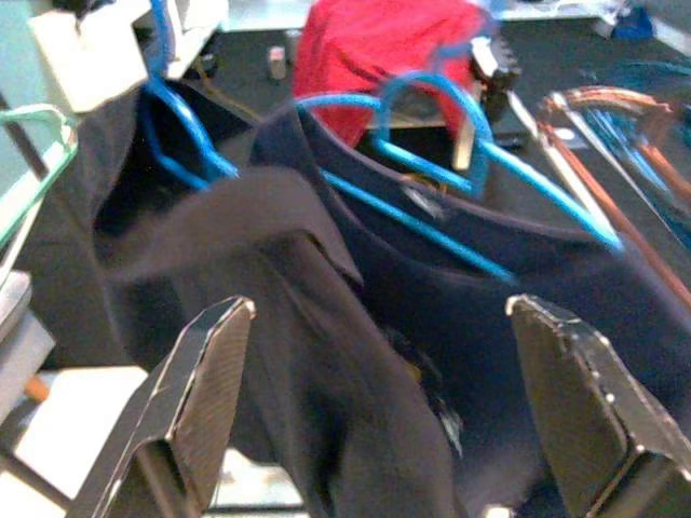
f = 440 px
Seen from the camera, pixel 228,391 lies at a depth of 9 cm.
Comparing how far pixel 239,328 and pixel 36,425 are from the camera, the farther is pixel 36,425.
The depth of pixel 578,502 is 8 cm.
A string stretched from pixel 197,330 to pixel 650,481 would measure 8 cm.
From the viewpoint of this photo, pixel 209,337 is 9 cm away.
